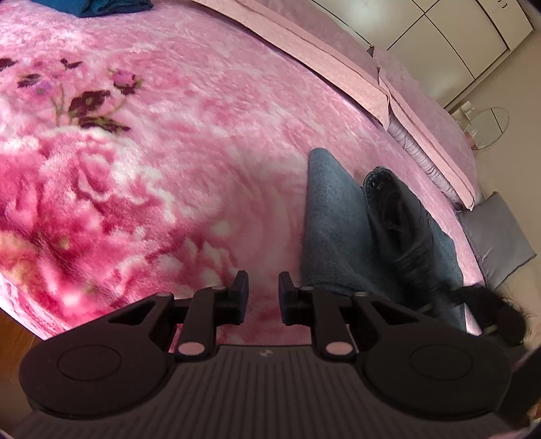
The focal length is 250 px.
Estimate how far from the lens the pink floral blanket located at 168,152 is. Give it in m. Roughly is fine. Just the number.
0.19
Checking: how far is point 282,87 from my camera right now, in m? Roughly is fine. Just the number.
0.44
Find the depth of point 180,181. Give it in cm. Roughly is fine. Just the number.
18
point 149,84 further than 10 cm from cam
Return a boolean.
true
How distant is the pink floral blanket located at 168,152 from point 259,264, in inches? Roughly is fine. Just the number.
5
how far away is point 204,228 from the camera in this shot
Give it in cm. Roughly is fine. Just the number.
17
